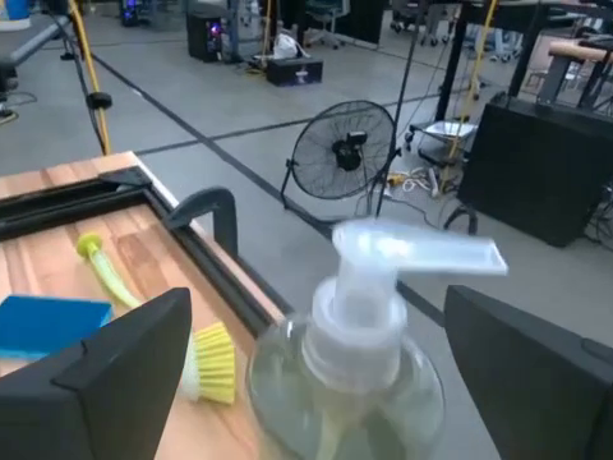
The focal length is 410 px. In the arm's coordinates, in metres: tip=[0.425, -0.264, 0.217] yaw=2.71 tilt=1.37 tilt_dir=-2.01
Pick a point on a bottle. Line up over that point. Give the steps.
Bottle: pixel (345, 391)
Spot straight below the gripper: (318, 326)
Offset right in the picture ≈ 0.009 m
Offset up in the picture ≈ -0.008 m
Picture right, in the arm's axes = (cos(yaw), sin(yaw)) = (cos(2.71), sin(2.71)) = (-0.908, 0.418)
Picture up, in the arm's axes = (-sin(yaw), cos(yaw)) = (-0.418, -0.908)
Move = offset right · picture right + offset up · picture up = 0.009 · (-0.908, 0.418) + (-0.008) · (-0.418, -0.908) = (-0.005, 0.011) m
Goal = tip + move = (0.425, -0.264) + (-0.005, 0.011) = (0.420, -0.253) m
Distance to move = √((-0.005)² + 0.011²) = 0.012 m
Lined up already (within 0.02 m)? 0.012 < 0.02, so yes
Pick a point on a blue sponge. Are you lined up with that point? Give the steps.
Blue sponge: pixel (33, 326)
Spot straight below the gripper: (318, 326)
Offset right in the picture ≈ -0.228 m
Offset up in the picture ≈ 0.188 m
Picture right, in the arm's axes = (cos(yaw), sin(yaw)) = (cos(2.71), sin(2.71)) = (-0.908, 0.418)
Picture up, in the arm's axes = (-sin(yaw), cos(yaw)) = (-0.418, -0.908)
Move = offset right · picture right + offset up · picture up = -0.228 · (-0.908, 0.418) + 0.188 · (-0.418, -0.908) = (0.128, -0.266) m
Goal = tip + move = (0.425, -0.264) + (0.128, -0.266) = (0.553, -0.530) m
Distance to move = √(0.128² + (-0.266)²) = 0.295 m
Lined up (within 0.02 m)? 0.295 ≥ 0.02, so no
